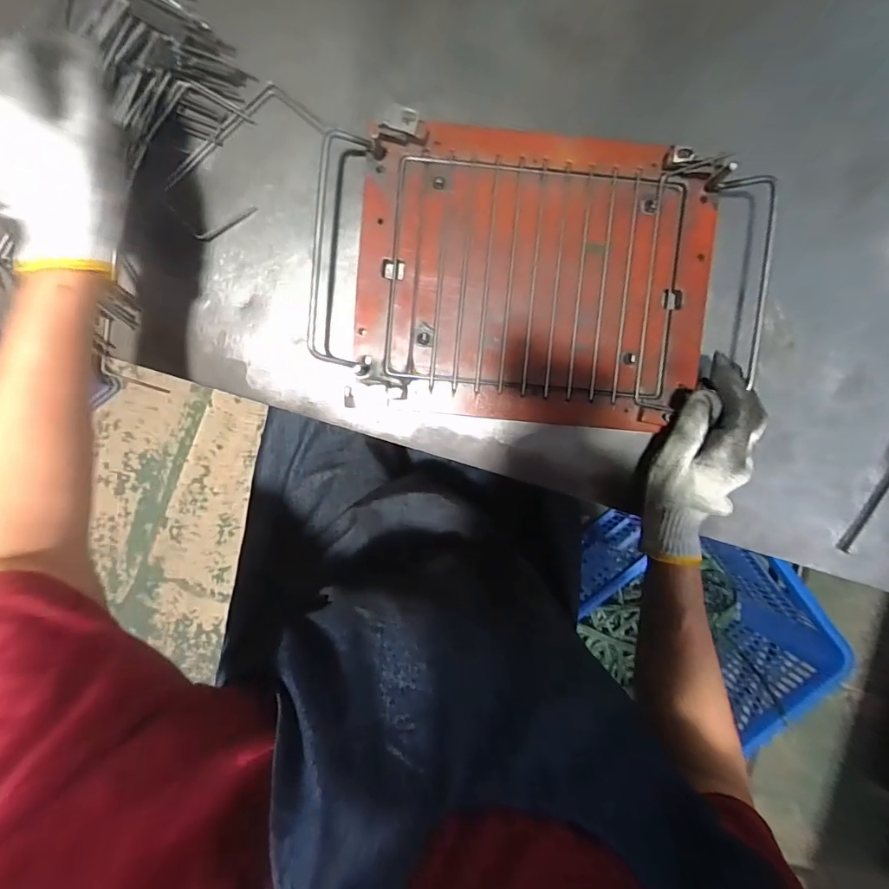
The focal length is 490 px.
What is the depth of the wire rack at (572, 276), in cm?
41.5
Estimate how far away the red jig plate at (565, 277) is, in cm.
41.8
